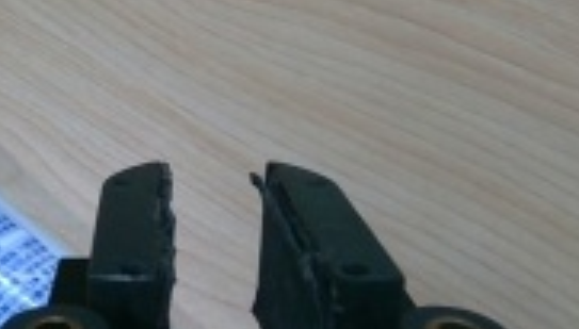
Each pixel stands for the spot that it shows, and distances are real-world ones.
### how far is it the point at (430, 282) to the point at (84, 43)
12.5 cm

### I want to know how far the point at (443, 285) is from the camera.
17.9 cm

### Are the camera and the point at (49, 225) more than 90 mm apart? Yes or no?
yes

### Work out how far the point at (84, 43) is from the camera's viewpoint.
21.5 cm

